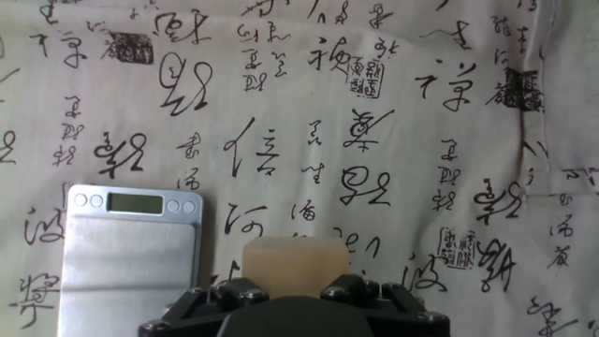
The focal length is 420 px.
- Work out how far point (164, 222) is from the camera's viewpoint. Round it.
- Approx. 0.32 m
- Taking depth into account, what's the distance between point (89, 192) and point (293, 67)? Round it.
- Approx. 0.18 m
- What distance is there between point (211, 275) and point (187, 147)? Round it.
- Approx. 0.10 m
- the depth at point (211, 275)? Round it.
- Approx. 0.34 m
